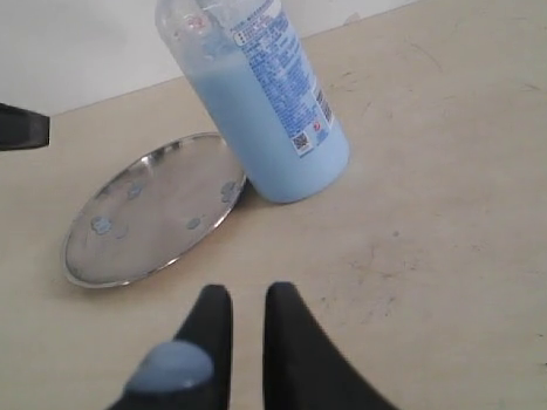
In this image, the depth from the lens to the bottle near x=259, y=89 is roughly 27 centimetres.
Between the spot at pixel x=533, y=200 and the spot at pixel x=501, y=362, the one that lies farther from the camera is the spot at pixel x=533, y=200.
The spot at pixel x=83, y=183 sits 46 centimetres from the camera.
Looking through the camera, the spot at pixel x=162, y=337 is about 28 centimetres away.
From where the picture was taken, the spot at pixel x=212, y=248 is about 31 centimetres away.
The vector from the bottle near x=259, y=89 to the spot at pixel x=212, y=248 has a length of 9 centimetres.
